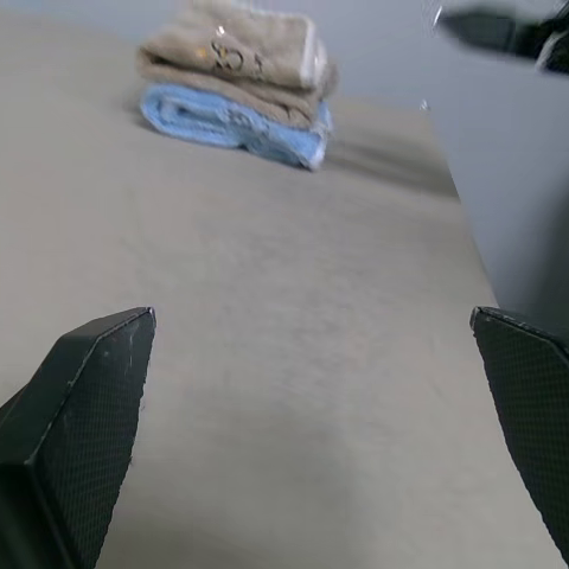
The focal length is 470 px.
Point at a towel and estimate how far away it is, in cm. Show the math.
Pixel: (204, 117)
Edges: (143, 94), (326, 138)
Span in pixels = √((326 - 143)² + (138 - 94)²) = 188 px
Real span ≈ 15.4 cm
Distance from the camera = focal length × real span / span in pixels = 470 × 15.4 / 188 = 38.5 cm
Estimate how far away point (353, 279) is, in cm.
26.2
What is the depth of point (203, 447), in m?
0.15
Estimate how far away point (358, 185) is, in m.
0.37
